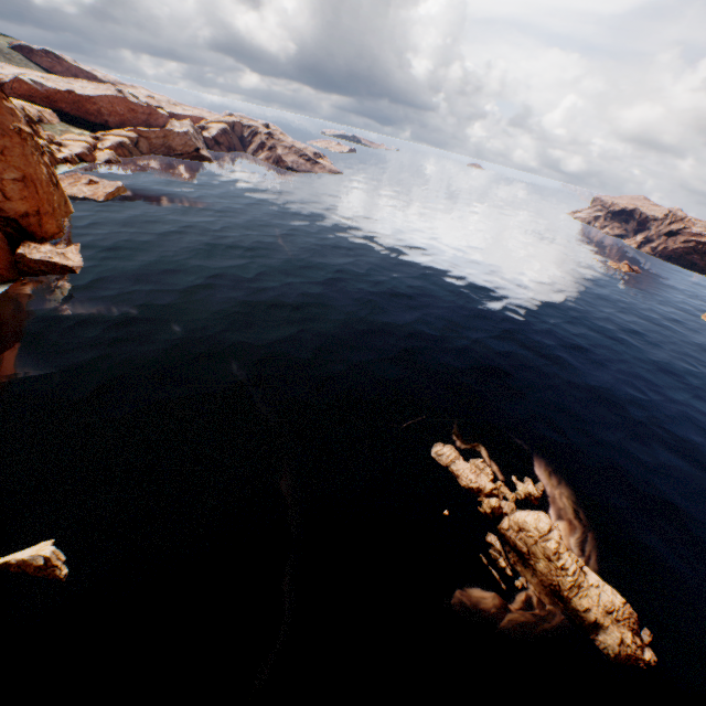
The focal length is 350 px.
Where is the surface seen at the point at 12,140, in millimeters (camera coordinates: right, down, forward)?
(-41334, -25792, 42875)

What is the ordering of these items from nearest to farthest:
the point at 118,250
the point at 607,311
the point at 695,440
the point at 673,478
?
1. the point at 673,478
2. the point at 695,440
3. the point at 118,250
4. the point at 607,311

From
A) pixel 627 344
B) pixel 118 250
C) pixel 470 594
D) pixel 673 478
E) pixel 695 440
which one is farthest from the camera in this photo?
pixel 627 344

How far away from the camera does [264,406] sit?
1241 inches

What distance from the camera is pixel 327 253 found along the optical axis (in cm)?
6600

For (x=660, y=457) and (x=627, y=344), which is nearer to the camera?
(x=660, y=457)

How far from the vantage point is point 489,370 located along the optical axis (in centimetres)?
4406

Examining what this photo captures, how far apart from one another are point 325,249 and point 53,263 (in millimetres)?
40659

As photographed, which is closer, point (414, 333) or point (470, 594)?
point (470, 594)

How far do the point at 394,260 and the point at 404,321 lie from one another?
959 inches

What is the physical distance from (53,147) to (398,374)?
307 ft

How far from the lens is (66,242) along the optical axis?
48969 millimetres

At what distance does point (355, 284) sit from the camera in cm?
5712

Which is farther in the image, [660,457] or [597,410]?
[597,410]

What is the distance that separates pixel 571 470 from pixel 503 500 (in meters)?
9.85

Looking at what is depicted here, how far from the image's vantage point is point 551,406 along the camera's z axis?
4041cm

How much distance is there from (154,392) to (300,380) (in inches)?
505

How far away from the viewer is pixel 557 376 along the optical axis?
4616cm

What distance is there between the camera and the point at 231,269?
5225 centimetres

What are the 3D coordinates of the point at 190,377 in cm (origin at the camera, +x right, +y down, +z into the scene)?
(-1501, 229, 3256)

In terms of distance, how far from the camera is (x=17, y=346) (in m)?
31.3

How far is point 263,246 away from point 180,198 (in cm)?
2825

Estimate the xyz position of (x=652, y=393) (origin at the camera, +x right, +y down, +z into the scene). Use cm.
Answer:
(4043, 544, 4766)
